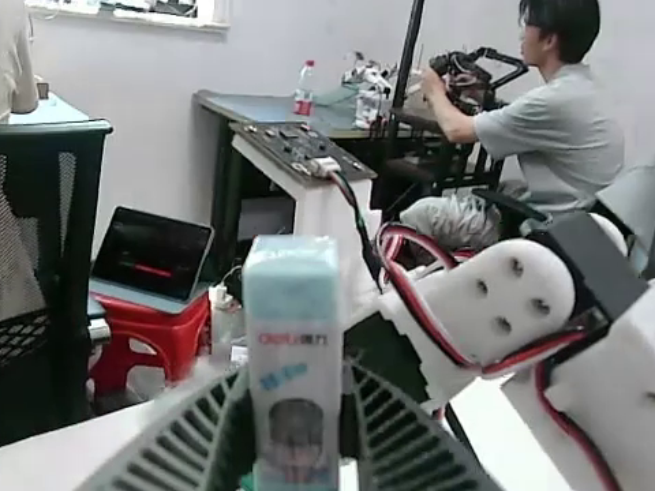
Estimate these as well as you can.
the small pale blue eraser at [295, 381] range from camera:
11.9 centimeters
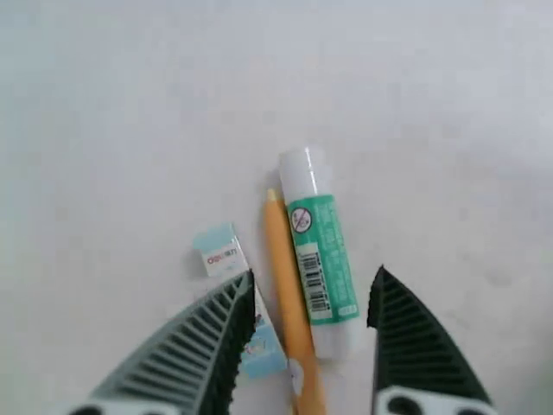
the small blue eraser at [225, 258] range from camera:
15.4 centimeters
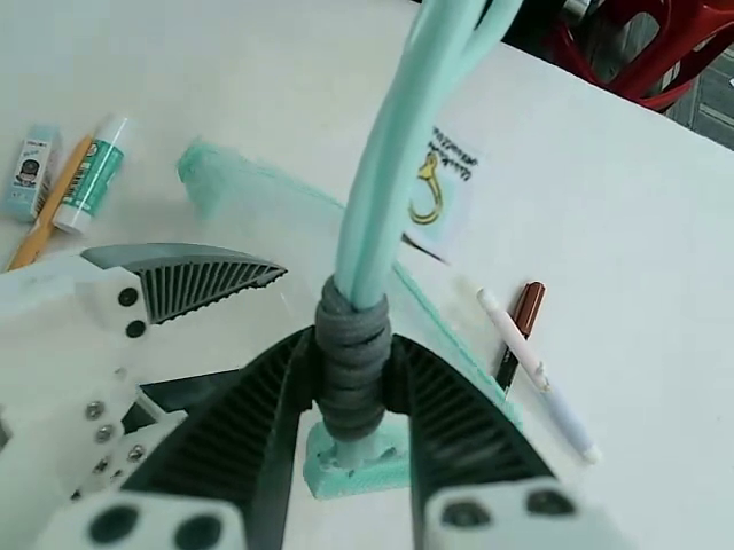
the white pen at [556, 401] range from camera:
36.4 centimeters
